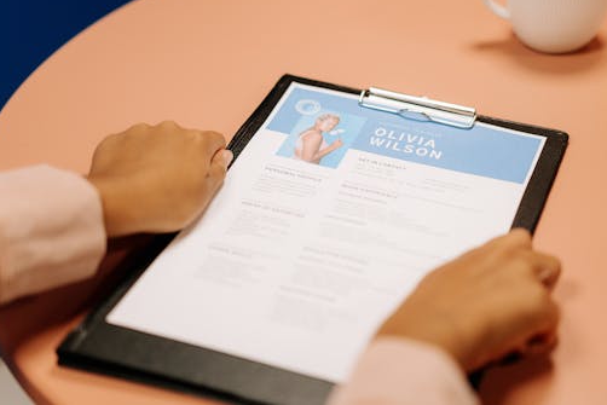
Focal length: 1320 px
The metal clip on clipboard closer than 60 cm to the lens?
nope
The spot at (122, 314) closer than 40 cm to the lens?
nope
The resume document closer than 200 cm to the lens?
yep
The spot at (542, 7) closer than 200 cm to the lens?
yep
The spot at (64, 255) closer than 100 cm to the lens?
yep
